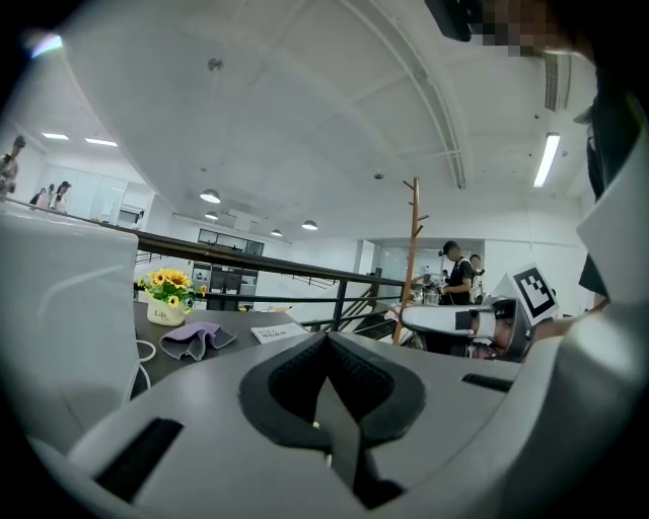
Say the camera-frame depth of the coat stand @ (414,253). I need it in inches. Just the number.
32.7
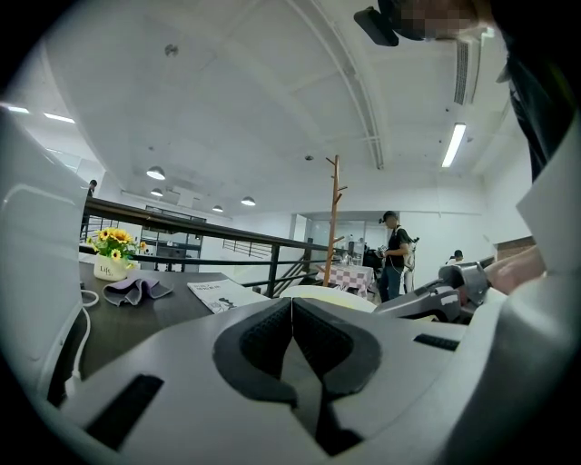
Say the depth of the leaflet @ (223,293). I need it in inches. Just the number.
16.6
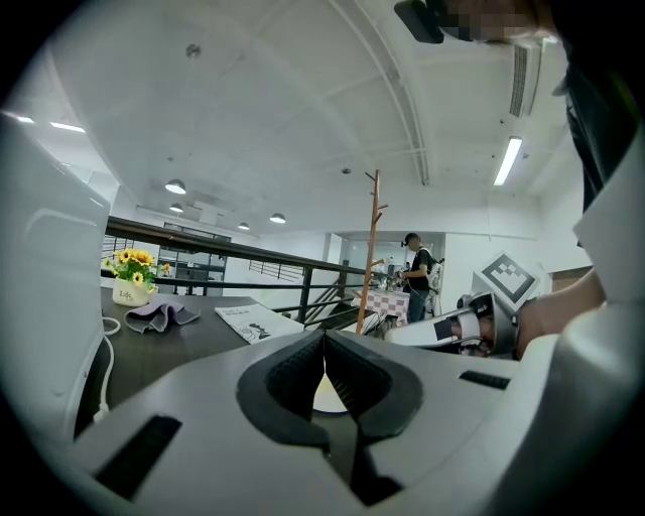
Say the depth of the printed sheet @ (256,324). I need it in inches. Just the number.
16.7
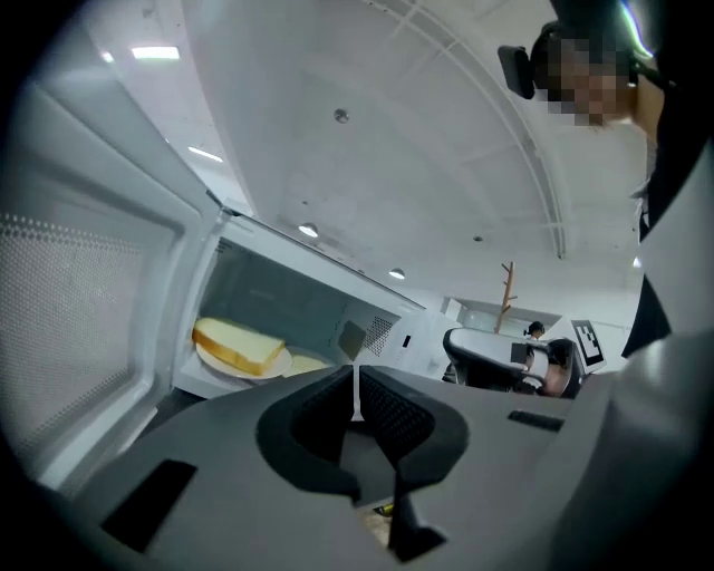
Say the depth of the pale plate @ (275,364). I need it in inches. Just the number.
9.0
